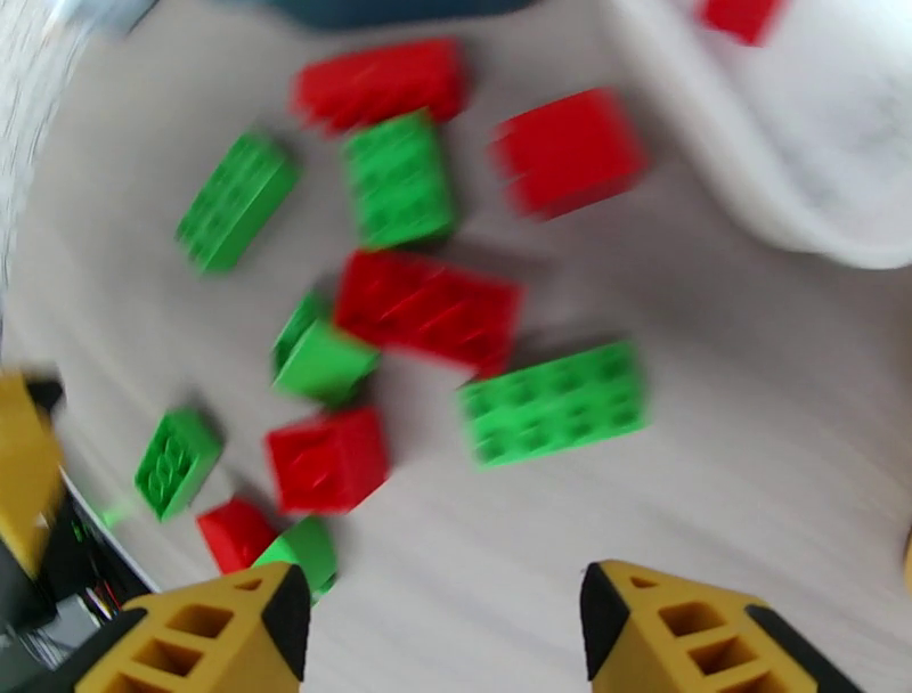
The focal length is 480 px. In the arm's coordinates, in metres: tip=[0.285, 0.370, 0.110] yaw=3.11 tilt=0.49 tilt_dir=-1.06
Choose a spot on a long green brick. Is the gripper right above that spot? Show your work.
Long green brick: pixel (553, 401)
Going straight down, the gripper lands at: (527, 461)
Gap right in the image ≈ 0.011 m
Gap up in the image ≈ 0.028 m
Image right, in the arm's axes = (cos(yaw), sin(yaw)) = (cos(3.11), sin(3.11)) = (-1.000, 0.032)
Image up, in the arm's axes = (-sin(yaw), cos(yaw)) = (-0.032, -1.000)
Move = gap right × image right + gap up × image up = 0.011 × (-1.000, 0.032) + 0.028 × (-0.032, -1.000) = (-0.012, -0.028) m
Goal = tip + move = (0.285, 0.370) + (-0.012, -0.028) = (0.273, 0.342) m
Distance to move = √((-0.012)² + (-0.028)²) = 0.030 m
Lined up (within 0.02 m)? 0.030 ≥ 0.02, so no
